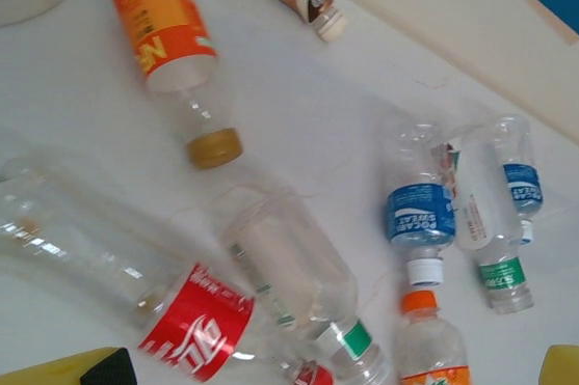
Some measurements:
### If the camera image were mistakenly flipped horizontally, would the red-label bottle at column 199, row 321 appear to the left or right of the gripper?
right

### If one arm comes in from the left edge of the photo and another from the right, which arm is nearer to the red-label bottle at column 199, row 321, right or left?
left

